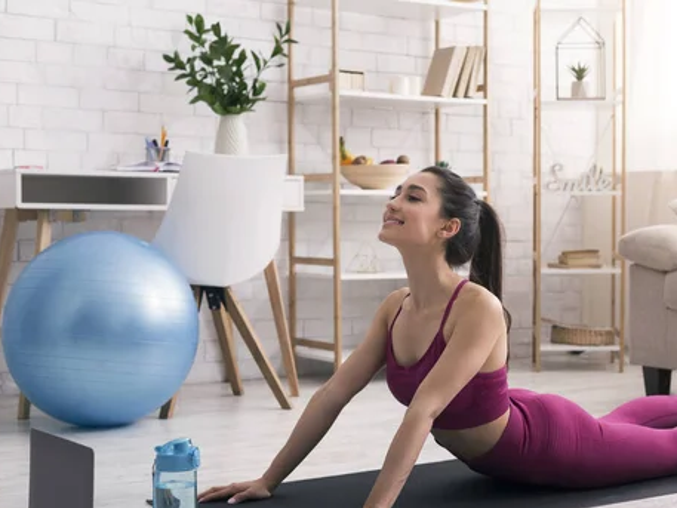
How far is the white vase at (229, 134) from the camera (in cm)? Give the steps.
Endpoints: (232, 114), (232, 154)
Actual span ≈ 14.8 cm
Apparent span = 154 - 114 = 40 px
Focal length ≈ 1280 px
Distance = focal length · actual span / apparent span = 1280 · 14.8 / 40 = 473.6 cm
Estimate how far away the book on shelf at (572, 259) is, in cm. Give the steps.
Endpoints: (549, 264), (601, 263)
Actual span ≈ 23.2 cm
Apparent span = √((601 - 549)² + (264 - 263)²) = 52 px
Distance = focal length · actual span / apparent span = 1280 · 23.2 / 52 = 571.1 cm
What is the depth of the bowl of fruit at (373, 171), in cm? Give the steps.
Endpoints: (339, 151), (409, 172)
Actual span ≈ 29.2 cm
Apparent span = √((409 - 339)² + (172 - 151)²) = 73 px
Distance = focal length · actual span / apparent span = 1280 · 29.2 / 73 = 512.0 cm
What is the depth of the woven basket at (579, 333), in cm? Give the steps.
Endpoints: (550, 333), (615, 338)
Actual span ≈ 28.0 cm
Apparent span = √((615 - 550)² + (338 - 333)²) = 65 px
Distance = focal length · actual span / apparent span = 1280 · 28.0 / 65 = 551.4 cm
